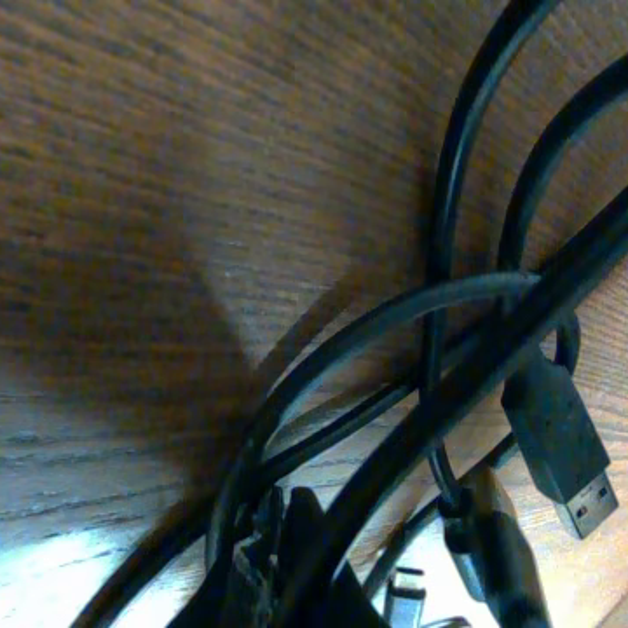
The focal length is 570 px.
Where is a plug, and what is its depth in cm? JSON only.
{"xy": [541, 400], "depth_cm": 10.3}
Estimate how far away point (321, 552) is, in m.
0.07
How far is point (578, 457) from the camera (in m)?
0.11
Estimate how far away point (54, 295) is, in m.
0.06
